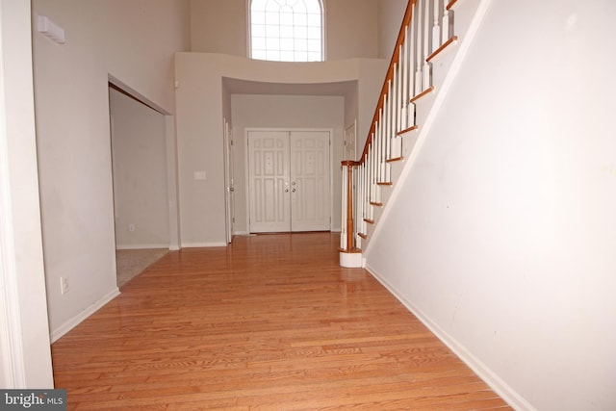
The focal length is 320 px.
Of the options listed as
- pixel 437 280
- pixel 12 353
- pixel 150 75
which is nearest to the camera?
pixel 12 353

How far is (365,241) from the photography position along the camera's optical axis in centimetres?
355

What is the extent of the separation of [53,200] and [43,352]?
129 cm

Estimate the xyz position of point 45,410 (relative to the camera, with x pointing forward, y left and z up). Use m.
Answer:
(1.23, 1.01, -0.79)

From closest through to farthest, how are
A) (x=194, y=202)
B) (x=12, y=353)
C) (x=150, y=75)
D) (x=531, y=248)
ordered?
(x=12, y=353), (x=531, y=248), (x=150, y=75), (x=194, y=202)

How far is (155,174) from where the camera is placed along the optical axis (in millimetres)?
4973

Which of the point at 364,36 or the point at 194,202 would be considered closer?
the point at 194,202

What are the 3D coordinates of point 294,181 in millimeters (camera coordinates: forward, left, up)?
(6250, 273, 471)

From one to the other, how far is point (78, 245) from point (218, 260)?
1875 millimetres

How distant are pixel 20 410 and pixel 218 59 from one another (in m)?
4.69

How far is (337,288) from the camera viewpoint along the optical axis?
3.01m

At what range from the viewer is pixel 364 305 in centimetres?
258

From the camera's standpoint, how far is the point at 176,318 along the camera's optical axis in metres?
2.39

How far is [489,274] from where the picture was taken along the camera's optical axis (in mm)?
1570

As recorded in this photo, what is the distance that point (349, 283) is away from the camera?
313 cm

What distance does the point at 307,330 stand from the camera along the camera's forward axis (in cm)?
217

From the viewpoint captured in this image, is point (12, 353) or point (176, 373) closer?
point (12, 353)

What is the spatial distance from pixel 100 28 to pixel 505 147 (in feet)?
10.4

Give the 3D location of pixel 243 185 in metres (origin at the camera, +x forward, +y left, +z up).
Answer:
(6.16, 1.25, 0.39)

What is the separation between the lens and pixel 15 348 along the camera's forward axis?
108 cm

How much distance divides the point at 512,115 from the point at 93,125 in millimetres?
2937

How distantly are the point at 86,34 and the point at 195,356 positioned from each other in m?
2.54

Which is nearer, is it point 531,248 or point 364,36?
point 531,248
